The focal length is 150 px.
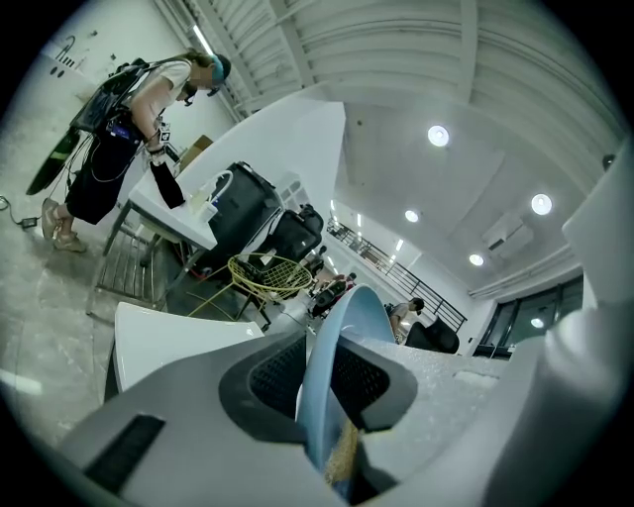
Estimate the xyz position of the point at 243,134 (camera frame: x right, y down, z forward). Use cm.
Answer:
(-68.2, -114.6, 110.1)

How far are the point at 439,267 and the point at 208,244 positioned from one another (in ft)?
22.183

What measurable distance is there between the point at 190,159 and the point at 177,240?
1.851m

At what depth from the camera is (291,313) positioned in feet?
7.830

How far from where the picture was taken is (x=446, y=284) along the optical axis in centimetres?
442.9

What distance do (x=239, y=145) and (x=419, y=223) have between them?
20.070 ft

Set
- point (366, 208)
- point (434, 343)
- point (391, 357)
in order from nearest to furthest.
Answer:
1. point (391, 357)
2. point (434, 343)
3. point (366, 208)

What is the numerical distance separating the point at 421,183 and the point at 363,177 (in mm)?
2371

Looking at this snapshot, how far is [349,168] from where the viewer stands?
5.803 meters

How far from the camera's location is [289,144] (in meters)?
1.866

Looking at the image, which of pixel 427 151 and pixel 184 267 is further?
pixel 427 151

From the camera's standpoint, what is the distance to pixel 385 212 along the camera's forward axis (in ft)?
19.622

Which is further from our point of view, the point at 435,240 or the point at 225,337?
the point at 435,240

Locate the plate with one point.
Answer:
(319, 372)

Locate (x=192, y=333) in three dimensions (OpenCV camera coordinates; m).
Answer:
(-0.256, 0.164, 0.238)

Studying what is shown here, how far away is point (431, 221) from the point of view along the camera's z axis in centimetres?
456.1

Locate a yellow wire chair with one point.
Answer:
(268, 278)

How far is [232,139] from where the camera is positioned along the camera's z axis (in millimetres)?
1059

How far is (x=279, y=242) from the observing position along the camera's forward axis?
131.5cm
